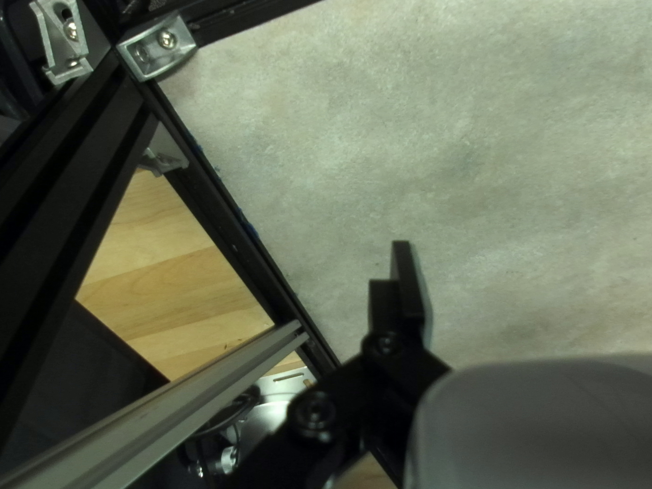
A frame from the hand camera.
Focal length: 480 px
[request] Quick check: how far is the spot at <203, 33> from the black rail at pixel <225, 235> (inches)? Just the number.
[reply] 4.8
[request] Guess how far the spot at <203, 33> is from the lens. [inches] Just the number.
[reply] 9.7
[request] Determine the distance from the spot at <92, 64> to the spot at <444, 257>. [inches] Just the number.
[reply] 10.2
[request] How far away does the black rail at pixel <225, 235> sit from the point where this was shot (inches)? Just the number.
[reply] 12.5
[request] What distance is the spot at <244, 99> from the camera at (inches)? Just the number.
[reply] 10.7
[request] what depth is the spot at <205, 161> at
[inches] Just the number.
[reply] 11.6
